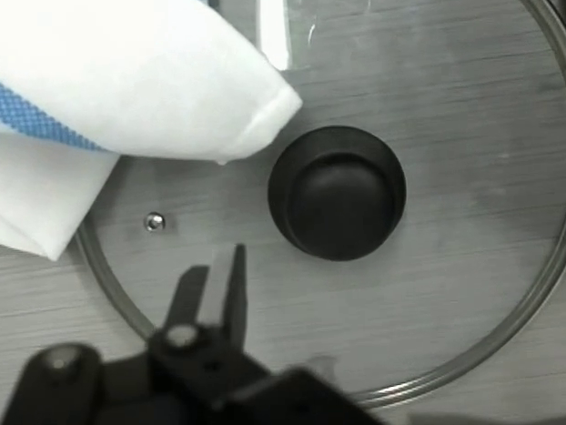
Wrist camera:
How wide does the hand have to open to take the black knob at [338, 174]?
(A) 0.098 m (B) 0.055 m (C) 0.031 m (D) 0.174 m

B

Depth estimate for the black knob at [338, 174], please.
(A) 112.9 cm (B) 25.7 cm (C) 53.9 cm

B

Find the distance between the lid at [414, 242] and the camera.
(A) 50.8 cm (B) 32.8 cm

B

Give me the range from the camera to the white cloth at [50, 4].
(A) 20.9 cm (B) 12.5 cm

A

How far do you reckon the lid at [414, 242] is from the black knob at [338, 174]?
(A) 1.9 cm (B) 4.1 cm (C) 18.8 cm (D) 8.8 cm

D

